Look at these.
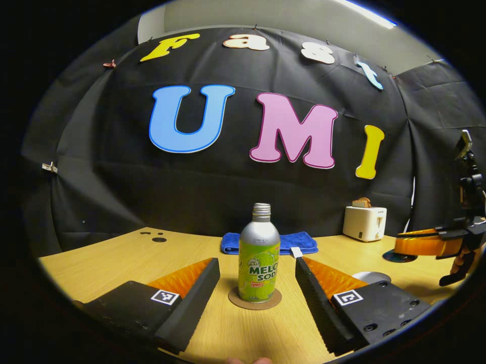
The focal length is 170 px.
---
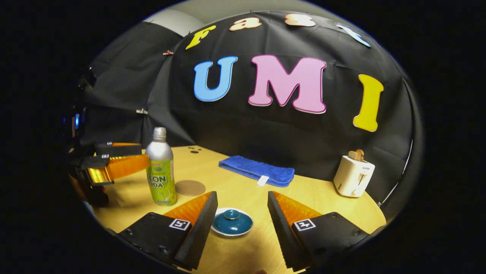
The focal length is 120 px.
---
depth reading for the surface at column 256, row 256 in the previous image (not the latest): 18.2 cm
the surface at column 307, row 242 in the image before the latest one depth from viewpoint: 42.5 cm
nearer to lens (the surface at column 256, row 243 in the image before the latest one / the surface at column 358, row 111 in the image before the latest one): The surface at column 256, row 243 in the image before the latest one
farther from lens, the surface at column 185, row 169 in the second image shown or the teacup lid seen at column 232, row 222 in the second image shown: The surface at column 185, row 169 in the second image shown
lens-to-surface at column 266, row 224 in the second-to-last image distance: 19.8 cm
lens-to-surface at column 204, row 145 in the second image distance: 80.5 cm
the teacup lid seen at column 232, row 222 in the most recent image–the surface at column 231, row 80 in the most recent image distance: 68.6 cm
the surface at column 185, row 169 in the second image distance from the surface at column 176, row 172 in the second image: 5.3 cm
